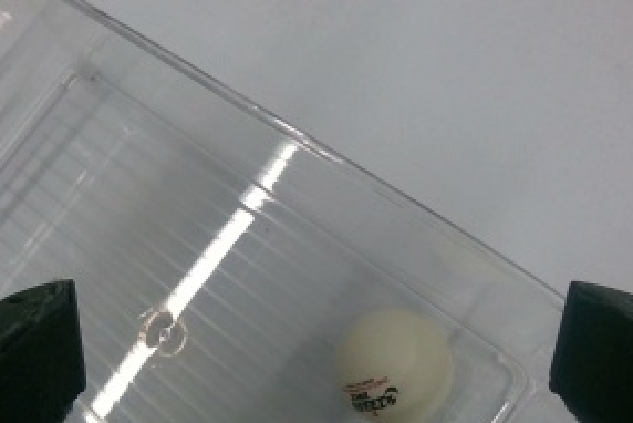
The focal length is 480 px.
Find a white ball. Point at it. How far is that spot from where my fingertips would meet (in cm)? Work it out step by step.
Where the fingertips would meet: at (315, 297), depth ≈ 11.4 cm
White ball: at (392, 353), depth ≈ 15.1 cm
Ahead = object depth - fingertip depth = 15.1 - 11.4 = 3.7 cm
Right of the fingertips ≈ 2.8 cm
Down from the fingertips ≈ 2.0 cm
Distance = √(ahead² + right² + down²) = √(3.7² + 2.8² + 2.0²) = 5.1 cm
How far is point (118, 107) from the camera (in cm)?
23.9
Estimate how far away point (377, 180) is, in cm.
20.9
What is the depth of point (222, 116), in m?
0.23
